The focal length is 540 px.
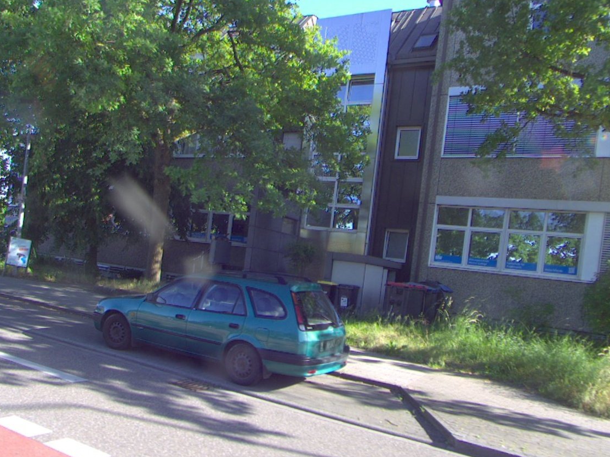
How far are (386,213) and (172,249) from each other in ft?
33.7

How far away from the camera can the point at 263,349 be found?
23.0ft

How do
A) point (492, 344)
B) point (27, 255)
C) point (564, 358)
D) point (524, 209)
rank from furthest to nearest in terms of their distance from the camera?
point (524, 209) → point (27, 255) → point (492, 344) → point (564, 358)

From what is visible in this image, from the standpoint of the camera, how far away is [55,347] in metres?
8.03

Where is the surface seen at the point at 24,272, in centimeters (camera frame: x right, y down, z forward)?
(-934, 138, 1731)

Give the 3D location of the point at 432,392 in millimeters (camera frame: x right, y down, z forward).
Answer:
(1846, 2317, 7911)

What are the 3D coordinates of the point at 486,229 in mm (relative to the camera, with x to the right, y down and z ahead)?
(6162, 83, 19124)

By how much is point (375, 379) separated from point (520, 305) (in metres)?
11.5

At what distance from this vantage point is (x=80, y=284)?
17829 millimetres

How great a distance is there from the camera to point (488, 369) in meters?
9.92

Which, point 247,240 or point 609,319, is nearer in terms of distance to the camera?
point 609,319

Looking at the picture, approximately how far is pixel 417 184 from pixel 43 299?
13.7 meters

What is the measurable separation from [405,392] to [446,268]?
1219 centimetres

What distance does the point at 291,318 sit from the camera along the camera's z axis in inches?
277

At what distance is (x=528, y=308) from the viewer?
15.5 meters

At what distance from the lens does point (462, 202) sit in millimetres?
19442

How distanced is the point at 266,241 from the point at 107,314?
37.6 feet

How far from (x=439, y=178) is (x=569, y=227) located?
6144mm

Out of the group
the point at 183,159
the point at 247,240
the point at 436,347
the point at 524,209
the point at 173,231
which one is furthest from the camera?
the point at 183,159

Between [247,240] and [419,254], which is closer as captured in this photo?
[419,254]

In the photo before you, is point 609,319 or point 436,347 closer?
point 436,347

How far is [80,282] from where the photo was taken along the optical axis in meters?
17.9

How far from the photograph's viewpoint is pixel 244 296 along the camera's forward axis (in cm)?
739
